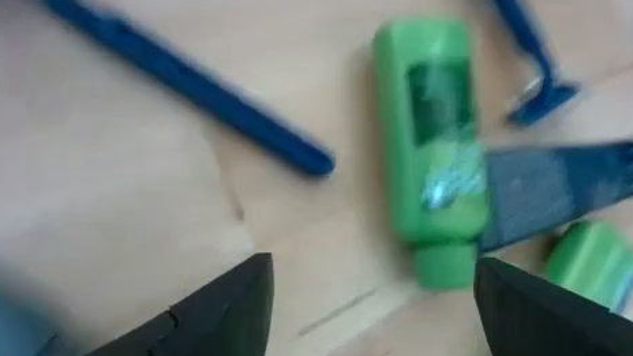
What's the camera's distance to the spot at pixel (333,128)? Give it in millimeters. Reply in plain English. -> The spot at pixel (333,128) lies at roughly 167 mm from the camera.
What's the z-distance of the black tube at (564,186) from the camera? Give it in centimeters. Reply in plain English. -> In this image, the depth of the black tube at (564,186) is roughly 18.1 cm.
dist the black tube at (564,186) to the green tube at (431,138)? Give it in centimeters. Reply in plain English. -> A straight line from the black tube at (564,186) to the green tube at (431,138) would be 7.3 cm long.
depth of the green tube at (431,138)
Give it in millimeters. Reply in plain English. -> The green tube at (431,138) sits 151 mm from the camera.
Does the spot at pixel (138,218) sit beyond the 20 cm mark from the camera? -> No
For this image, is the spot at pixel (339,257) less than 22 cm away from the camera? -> Yes
